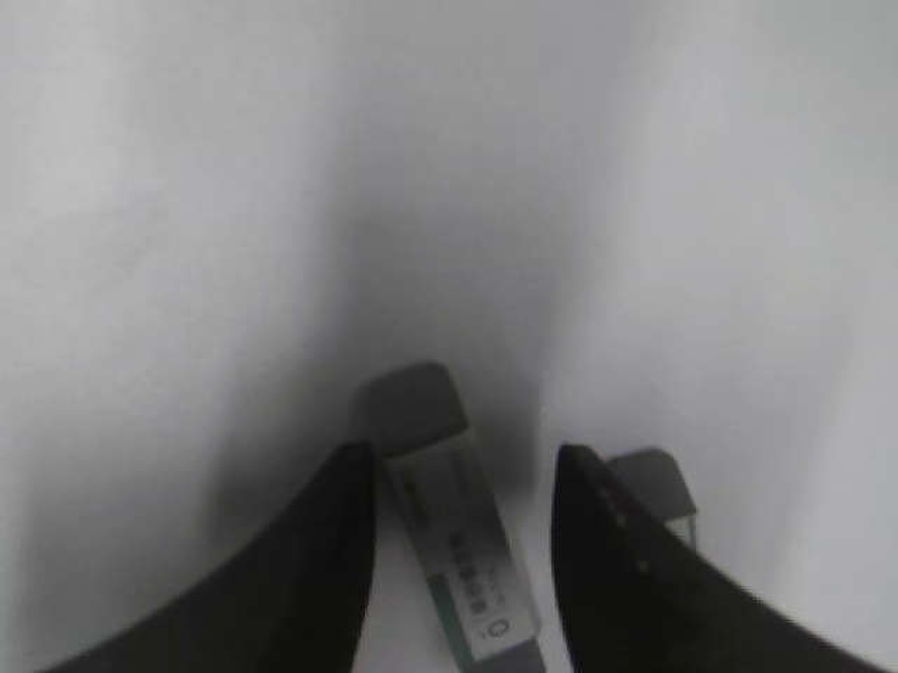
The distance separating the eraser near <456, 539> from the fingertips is 0.8 centimetres.
